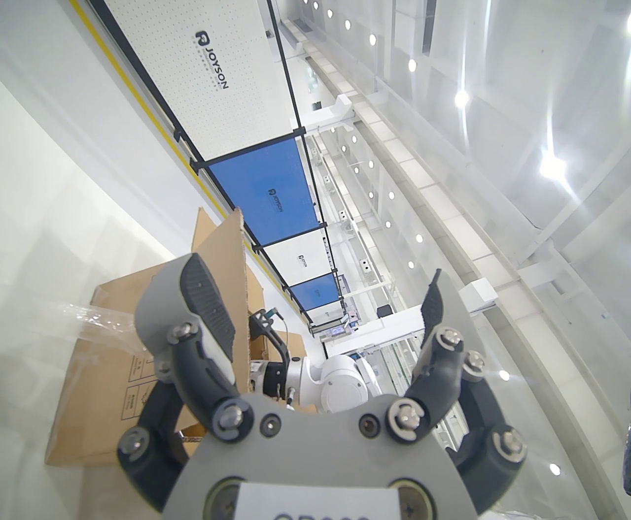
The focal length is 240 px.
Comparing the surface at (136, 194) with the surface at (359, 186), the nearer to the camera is the surface at (136, 194).
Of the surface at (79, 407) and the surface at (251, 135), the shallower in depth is the surface at (79, 407).
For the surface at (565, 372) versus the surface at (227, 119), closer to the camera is the surface at (227, 119).
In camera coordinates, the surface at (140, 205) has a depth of 140 cm.
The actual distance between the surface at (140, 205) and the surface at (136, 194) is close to 8 cm.
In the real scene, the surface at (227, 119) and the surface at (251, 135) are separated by 25 cm, point to point.
